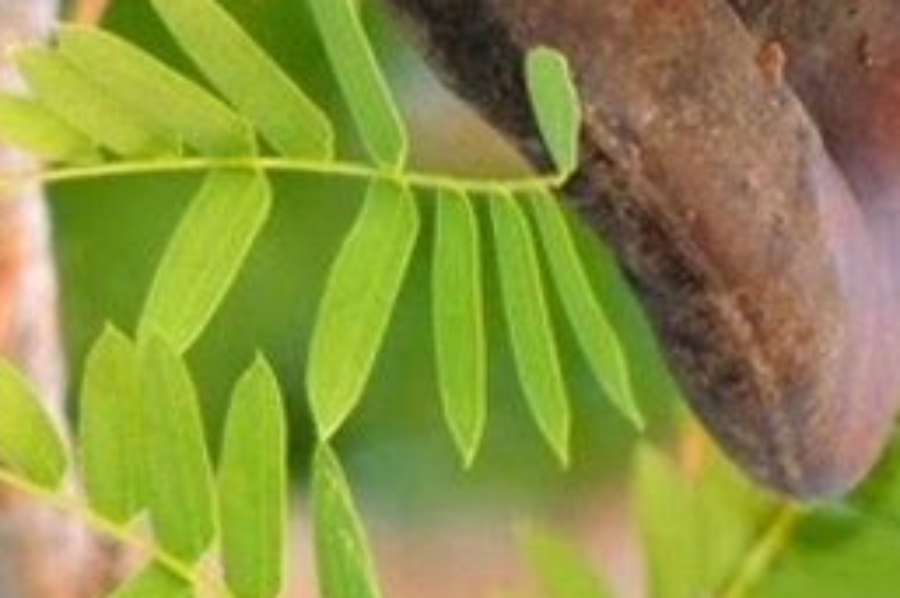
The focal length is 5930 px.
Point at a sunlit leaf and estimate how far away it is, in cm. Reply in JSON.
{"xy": [358, 302], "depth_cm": 40.9}
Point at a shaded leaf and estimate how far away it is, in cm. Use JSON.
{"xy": [348, 47], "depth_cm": 40.3}
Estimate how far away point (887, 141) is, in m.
0.404
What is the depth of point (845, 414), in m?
0.393
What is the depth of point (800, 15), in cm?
40.4
